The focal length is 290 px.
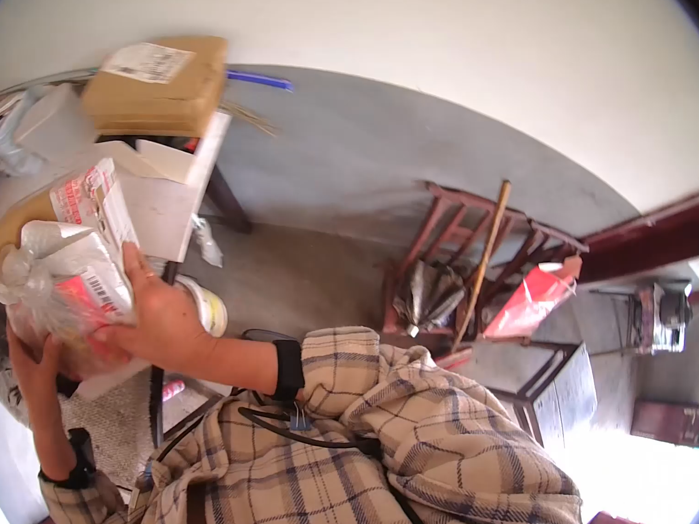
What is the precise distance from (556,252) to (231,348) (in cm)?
112.3

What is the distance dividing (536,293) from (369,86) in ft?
2.788

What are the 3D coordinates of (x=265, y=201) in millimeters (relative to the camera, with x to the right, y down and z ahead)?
(-338, -246, 1098)

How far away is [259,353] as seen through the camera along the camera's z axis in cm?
24.7

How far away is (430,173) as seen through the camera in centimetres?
71.3

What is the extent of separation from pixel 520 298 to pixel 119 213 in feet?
3.542

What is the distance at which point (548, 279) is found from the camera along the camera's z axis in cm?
78.9

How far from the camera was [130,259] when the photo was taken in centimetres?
22.3

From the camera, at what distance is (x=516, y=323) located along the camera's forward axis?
0.974 meters

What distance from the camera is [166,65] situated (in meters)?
0.277

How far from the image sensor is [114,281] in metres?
0.184

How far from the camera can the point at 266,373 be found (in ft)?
0.778

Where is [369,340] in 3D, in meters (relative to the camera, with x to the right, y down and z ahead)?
(0.020, 0.080, 0.280)

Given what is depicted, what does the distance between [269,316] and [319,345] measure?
3.465 ft

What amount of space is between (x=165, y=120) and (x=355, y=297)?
108.3 centimetres

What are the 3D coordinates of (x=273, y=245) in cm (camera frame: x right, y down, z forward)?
(-36.1, -7.9, 131.7)

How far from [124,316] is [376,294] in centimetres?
116.0

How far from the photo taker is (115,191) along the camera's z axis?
0.229 m
